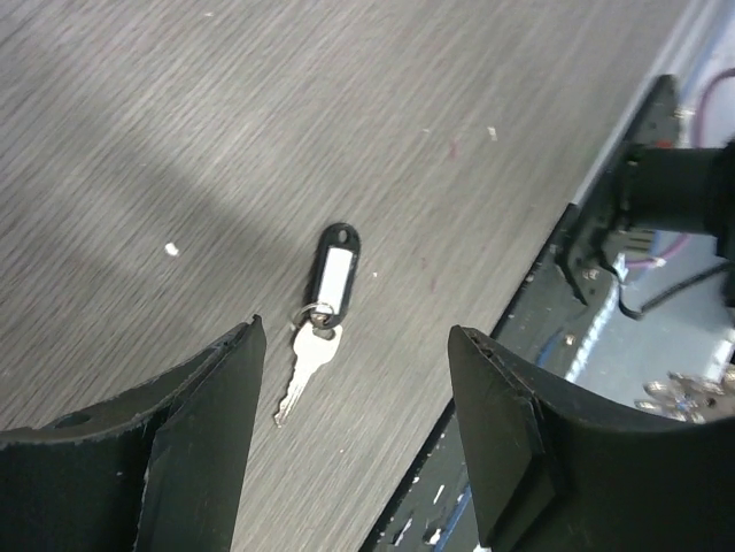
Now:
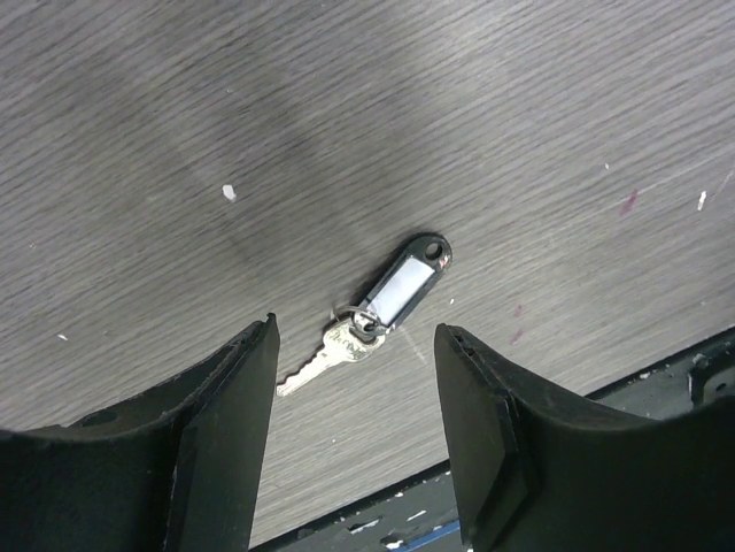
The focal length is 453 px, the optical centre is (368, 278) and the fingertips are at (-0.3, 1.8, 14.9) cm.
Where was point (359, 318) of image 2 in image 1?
[315, 315]
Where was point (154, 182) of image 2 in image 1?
[108, 261]
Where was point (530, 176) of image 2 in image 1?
[382, 155]
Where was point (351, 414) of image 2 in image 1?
[345, 416]
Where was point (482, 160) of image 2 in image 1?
[346, 154]
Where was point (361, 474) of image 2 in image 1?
[377, 474]
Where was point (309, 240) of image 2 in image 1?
[250, 267]
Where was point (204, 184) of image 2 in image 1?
[150, 249]
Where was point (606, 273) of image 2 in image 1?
[466, 207]
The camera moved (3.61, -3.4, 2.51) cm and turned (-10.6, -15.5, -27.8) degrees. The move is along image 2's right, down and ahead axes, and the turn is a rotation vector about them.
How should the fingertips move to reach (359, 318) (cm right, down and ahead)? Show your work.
Same point in image 1: (315, 315)
Lens distortion: small
Without the rotation = (315, 315) rotated by (10.6, 15.5, 27.8) degrees = (443, 234)
Shift in x = 443 - 359 = 84 px
Pixels from centre = 443 - 368 = 75 px
Depth = (focal length × move right - pixels from centre × move ahead) / shift = (453 × 3.61 - 75 × 2.51) / 84 = (1635.33 - 188.25) / 84 = 1447.08 / 84 = 17.2 cm
Right of the camera = (x - centre x) × depth / focal length = (359 - 368) × 17.2 / 453 = -0.3 cm
Down from the camera = (y - centre y) × depth / focal length = (318 - 278) × 17.2 / 453 = 1.5 cm
Offset = (right, down, depth) - fingertips = (-0.3, 1.5, 17.2) - (-0.3, 1.8, 14.9) = (0.0, -0.3, 2.3) cm
Between the fingers? no
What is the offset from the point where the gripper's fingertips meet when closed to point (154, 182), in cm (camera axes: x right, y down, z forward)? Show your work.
Same point in image 1: (108, 261)
Lens distortion: small
Without the rotation = (108, 261) rotated by (10.6, 15.5, 27.8) degrees = (294, 98)
Shift in x = 294 - 154 = 140 px
Pixels from centre = 294 - 368 = -74 px
Depth = (focal length × move right - pixels from centre × move ahead) / shift = (453 × 3.61 - (-74) × 2.51) / 140 = (1635.33 - (-185.74)) / 140 = 1821.07 / 140 = 13.0 cm
Right of the camera = (x - centre x) × depth / focal length = (154 - 368) × 13.0 / 453 = -6.1 cm
Down from the camera = (y - centre y) × depth / focal length = (182 - 278) × 13.0 / 453 = -2.8 cm
Offset = (right, down, depth) - fingertips = (-6.1, -2.8, 13.0) - (-0.3, 1.8, 14.9) = (-5.8, -4.6, -1.9) cm
Between the fingers? no
